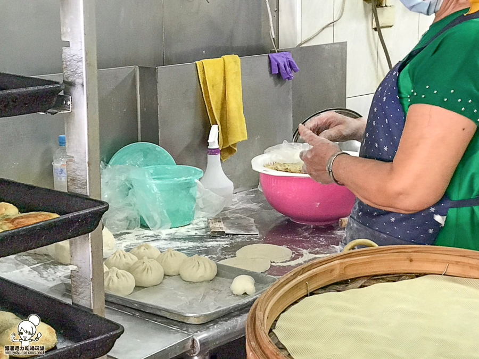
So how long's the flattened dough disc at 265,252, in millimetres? 144 mm end to end.
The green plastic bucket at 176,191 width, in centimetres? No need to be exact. 18 cm or so.
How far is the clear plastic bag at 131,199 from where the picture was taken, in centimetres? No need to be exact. 265 cm, roughly.
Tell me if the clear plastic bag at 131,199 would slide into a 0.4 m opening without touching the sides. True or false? true
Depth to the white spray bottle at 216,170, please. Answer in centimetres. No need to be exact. The camera is 286 cm from the white spray bottle at 216,170.
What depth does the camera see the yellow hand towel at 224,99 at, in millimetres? The yellow hand towel at 224,99 sits about 2958 mm away.
